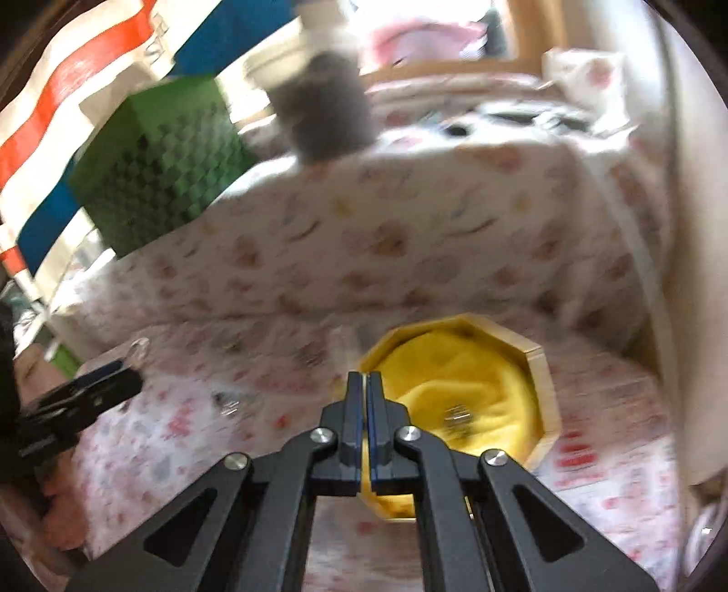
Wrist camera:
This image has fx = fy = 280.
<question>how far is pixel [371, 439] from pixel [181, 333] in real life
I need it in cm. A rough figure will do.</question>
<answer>It's about 35 centimetres.</answer>
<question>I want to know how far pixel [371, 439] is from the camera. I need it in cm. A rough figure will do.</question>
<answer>Roughly 8 centimetres.</answer>
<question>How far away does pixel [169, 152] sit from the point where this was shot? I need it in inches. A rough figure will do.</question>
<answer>Roughly 6 inches.</answer>
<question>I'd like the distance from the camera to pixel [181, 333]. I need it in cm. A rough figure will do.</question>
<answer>Approximately 32 centimetres.</answer>
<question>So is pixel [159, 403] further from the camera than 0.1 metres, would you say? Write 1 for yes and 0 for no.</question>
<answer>1</answer>
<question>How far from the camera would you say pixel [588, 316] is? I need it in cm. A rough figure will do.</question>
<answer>Approximately 23 centimetres.</answer>
